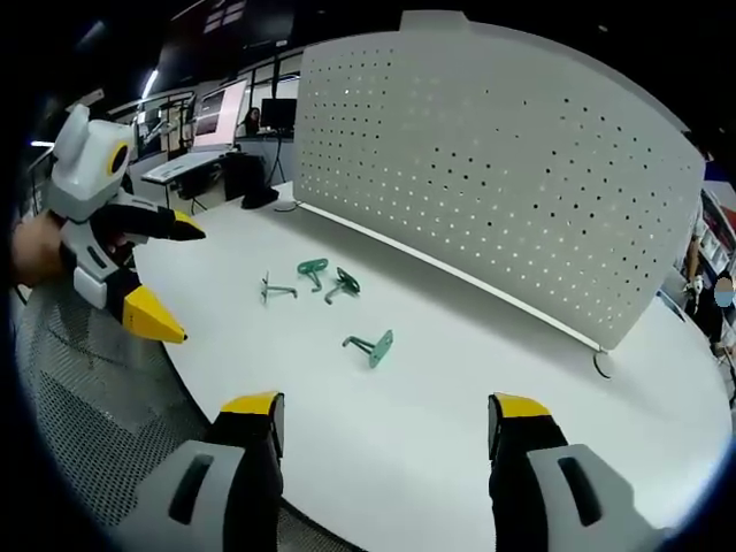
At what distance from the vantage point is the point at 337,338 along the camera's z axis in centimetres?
25.2

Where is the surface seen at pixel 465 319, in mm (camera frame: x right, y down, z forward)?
(108, 47, 301)

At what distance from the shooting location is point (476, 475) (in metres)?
0.147

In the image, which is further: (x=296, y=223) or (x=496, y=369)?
(x=296, y=223)

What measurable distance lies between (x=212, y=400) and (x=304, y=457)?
0.331 feet

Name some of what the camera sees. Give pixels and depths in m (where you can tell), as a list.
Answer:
- grey mesh chair [92,380]
- round white table [460,449]: 0.168 m
- metal hook [268,289]: 0.294 m
- white perforated mounting plate [495,151]: 0.255 m

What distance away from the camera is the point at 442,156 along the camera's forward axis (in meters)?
0.300

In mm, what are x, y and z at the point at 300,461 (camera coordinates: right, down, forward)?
(-64, 141, 145)

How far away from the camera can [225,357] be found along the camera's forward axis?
0.672 ft

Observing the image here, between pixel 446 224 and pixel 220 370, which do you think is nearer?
pixel 220 370

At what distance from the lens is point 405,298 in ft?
1.046

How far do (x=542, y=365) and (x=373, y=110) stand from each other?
1.448ft

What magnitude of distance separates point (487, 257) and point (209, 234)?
0.500m

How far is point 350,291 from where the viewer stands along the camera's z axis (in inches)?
12.37

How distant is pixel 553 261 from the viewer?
0.275m

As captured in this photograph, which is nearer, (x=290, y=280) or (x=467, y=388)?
(x=467, y=388)

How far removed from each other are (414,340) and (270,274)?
0.705ft

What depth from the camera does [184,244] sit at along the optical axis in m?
0.348
